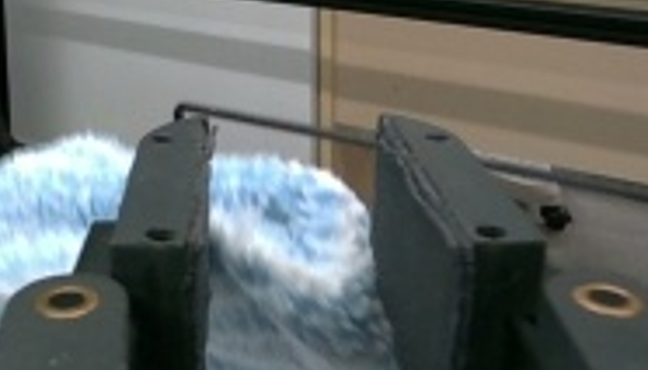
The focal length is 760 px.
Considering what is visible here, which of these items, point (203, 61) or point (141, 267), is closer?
point (141, 267)

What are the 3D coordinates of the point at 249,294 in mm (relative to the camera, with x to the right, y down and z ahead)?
(-12, 17, 122)

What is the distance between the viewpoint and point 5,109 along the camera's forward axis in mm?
1716

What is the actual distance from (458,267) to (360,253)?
0.143 ft

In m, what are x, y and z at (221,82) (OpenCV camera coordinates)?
(-0.235, -0.234, 1.690)

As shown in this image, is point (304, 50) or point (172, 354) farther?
point (304, 50)

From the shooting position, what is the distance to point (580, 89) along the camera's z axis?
54.93 inches

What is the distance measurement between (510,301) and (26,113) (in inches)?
83.63

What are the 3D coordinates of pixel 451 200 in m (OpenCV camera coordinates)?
(0.013, 0.002, 0.085)

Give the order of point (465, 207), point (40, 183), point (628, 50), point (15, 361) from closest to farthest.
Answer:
point (15, 361), point (465, 207), point (40, 183), point (628, 50)

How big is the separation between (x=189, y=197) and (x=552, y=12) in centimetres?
99.6

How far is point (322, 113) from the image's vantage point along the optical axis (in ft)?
5.34

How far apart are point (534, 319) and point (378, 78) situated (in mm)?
1510

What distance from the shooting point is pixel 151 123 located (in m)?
1.83

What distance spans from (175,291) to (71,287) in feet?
0.04

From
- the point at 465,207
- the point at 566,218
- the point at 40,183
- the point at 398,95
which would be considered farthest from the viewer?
the point at 566,218

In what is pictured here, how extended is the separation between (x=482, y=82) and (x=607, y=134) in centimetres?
23.6

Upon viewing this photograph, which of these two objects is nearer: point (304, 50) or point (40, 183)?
point (40, 183)

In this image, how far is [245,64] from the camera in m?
1.65

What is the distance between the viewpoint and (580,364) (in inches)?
2.69

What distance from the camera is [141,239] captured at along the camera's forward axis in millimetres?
76

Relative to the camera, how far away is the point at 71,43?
1.84m

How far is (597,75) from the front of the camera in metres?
1.37
